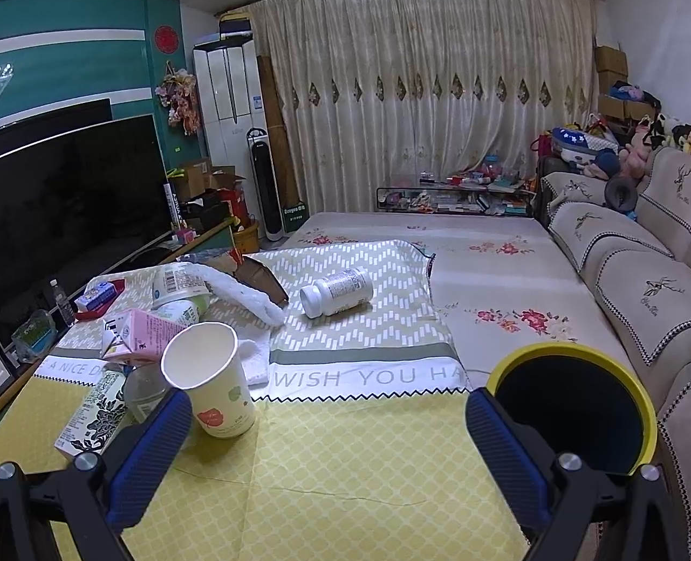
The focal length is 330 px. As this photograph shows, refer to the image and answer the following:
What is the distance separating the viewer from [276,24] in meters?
2.30

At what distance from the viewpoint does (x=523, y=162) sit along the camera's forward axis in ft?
7.99

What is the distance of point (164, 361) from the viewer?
209 millimetres

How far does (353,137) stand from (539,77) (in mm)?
1757

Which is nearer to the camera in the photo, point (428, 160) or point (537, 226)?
point (537, 226)

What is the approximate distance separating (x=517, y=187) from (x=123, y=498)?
110.04 inches

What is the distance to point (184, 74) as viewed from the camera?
2.00 m

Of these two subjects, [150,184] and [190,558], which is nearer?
[190,558]

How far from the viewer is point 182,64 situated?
2.08 metres

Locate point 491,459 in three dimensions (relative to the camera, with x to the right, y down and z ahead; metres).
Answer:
(0.044, 0.052, 0.081)

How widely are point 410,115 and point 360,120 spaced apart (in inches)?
17.21

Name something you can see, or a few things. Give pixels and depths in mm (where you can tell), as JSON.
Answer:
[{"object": "sofa", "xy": [681, 291]}, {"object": "paper cup", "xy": [210, 377], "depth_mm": 210}, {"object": "white pill bottle", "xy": [336, 291], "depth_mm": 393}, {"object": "yellow-rimmed black bin", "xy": [573, 409], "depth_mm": 373}]

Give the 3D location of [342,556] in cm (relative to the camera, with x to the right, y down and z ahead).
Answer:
(0.1, 18.1, 16.2)

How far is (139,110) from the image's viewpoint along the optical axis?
1.81 metres

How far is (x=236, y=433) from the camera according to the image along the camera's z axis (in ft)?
0.84

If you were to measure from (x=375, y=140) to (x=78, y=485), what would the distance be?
298.0 cm

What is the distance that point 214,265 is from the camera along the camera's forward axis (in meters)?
0.47

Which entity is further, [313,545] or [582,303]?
[582,303]
